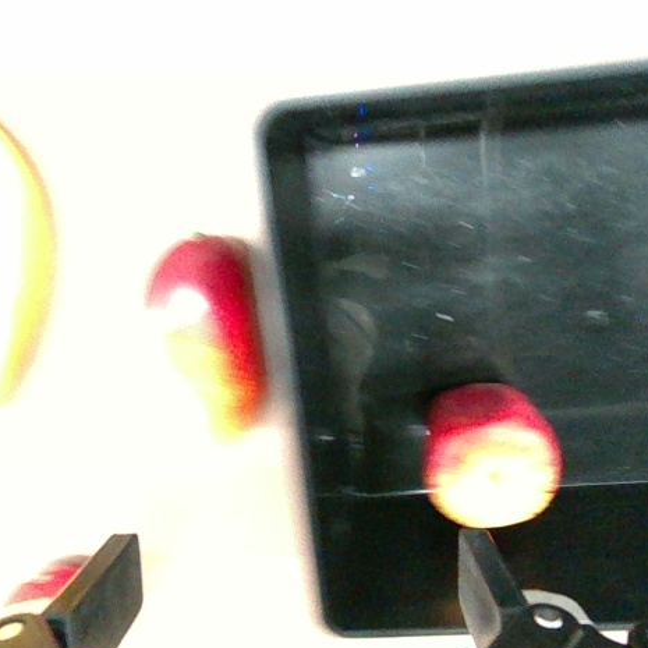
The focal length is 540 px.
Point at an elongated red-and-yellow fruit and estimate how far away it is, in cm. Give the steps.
Position in the image: (211, 347)
Edge pixels: (190, 238), (225, 436)
Size in pixels = √((225 - 190)² + (436 - 238)²) = 201 px
True size ≈ 10.3 cm
Depth = focal length · true size / size in pixels = 540 · 10.3 / 201 = 27.7 cm
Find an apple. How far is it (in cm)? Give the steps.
Position in the image: (492, 454)
Edge pixels: (492, 383), (492, 527)
Size in pixels = 527 - 383 = 144 px
True size ≈ 7.4 cm
Depth = focal length · true size / size in pixels = 540 · 7.4 / 144 = 27.8 cm
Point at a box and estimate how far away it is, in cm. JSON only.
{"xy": [612, 250], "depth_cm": 28.7}
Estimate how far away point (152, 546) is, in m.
0.372
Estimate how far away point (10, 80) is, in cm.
27.5
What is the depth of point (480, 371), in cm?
31.4
